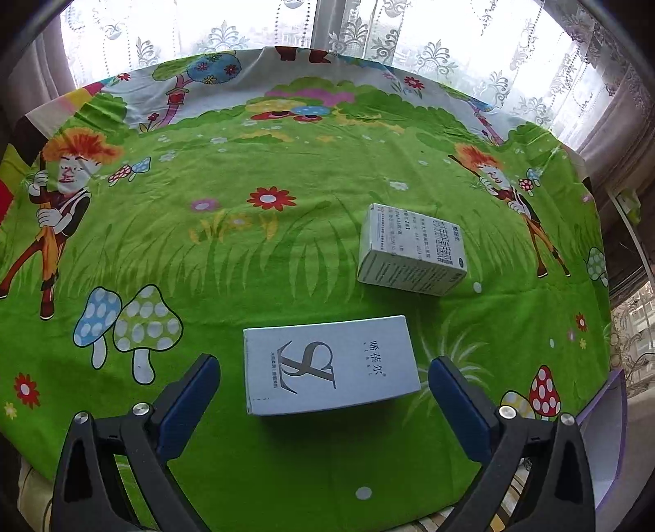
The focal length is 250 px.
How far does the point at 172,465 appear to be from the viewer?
101 mm

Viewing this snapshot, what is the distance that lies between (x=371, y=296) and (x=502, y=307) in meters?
0.127

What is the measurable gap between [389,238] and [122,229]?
0.221m

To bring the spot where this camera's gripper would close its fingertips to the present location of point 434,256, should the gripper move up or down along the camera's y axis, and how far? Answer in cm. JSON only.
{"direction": "up", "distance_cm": 5.1}

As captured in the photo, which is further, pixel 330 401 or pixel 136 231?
pixel 136 231

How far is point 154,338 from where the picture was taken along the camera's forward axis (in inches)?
5.30

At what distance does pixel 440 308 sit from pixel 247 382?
0.467 ft

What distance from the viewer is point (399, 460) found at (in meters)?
0.122

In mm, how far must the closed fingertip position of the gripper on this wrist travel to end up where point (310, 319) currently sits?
31

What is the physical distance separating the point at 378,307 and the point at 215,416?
0.126m

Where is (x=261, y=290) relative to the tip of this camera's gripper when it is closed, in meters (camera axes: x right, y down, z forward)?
(-0.040, -0.030, 0.032)

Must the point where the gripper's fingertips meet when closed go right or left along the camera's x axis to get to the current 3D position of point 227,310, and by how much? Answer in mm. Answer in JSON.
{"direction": "left", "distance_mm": 60}

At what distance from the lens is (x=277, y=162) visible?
229 millimetres

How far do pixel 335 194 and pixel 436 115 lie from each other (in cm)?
33.9

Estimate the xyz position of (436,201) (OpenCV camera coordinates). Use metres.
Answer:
(0.117, -0.084, 0.232)

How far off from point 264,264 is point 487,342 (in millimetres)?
181

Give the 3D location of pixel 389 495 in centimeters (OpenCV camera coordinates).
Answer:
(4.1, 13.0, 11.0)

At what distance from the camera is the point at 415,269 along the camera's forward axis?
150 mm

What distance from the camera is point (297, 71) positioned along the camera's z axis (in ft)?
1.086

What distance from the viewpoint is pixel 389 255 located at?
14.3 centimetres

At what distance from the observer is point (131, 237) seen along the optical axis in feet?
0.546

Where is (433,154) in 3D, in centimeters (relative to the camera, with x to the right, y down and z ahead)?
(15.1, -17.6, 28.8)

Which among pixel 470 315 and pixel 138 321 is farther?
pixel 470 315

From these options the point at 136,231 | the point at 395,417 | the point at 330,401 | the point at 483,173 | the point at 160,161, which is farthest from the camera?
the point at 483,173

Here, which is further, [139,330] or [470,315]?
[470,315]

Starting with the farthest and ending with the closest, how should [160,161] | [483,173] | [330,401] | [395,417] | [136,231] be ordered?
[483,173] > [160,161] > [136,231] > [395,417] > [330,401]

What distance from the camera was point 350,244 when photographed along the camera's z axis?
0.189m
